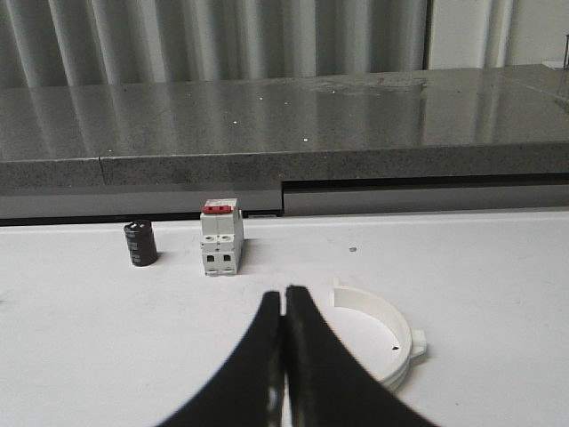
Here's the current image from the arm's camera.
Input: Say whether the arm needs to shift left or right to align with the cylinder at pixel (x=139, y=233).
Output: left
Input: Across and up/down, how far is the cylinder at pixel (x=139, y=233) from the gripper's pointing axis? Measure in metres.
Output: 0.163 left, 0.131 down
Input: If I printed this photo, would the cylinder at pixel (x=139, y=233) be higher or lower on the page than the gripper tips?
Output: higher
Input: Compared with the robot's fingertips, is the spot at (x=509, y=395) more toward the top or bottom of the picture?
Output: bottom
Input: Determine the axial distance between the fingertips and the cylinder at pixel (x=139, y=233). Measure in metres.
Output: 0.343
